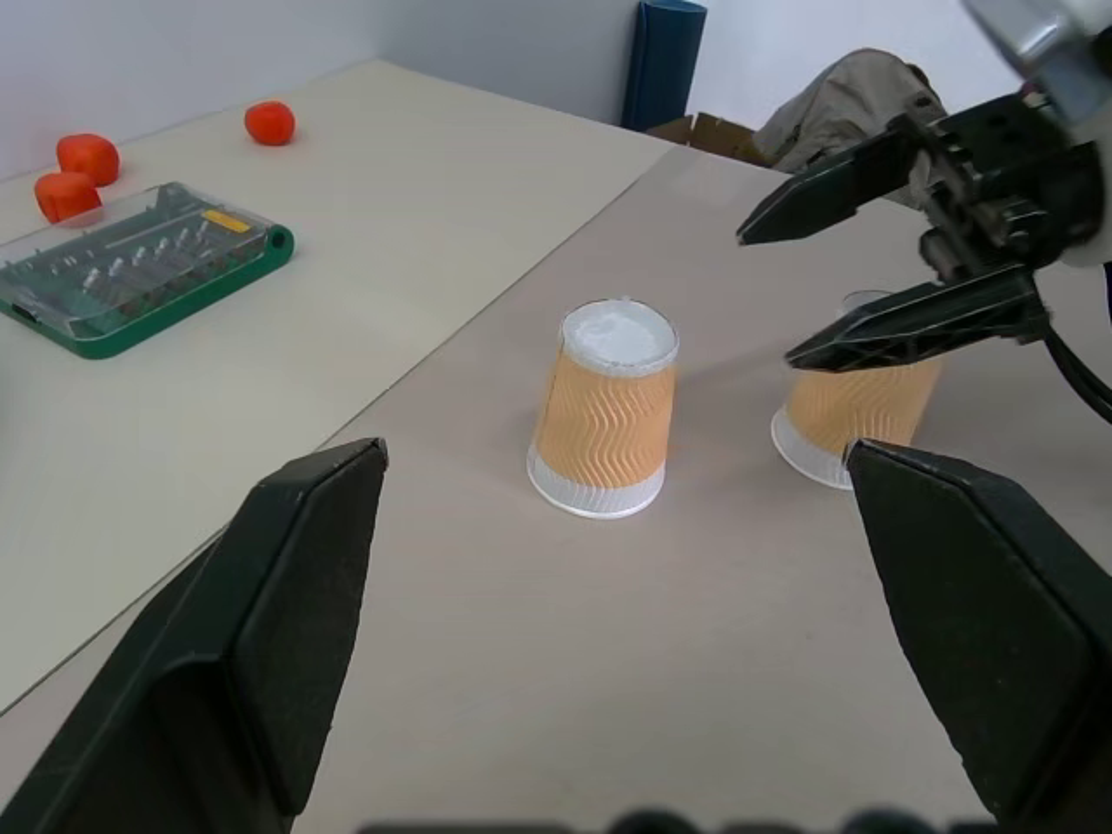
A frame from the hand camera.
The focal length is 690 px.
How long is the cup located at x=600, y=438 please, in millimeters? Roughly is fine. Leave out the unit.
103
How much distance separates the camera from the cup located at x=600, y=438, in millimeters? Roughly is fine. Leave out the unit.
304
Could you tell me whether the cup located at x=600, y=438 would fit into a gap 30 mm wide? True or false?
false
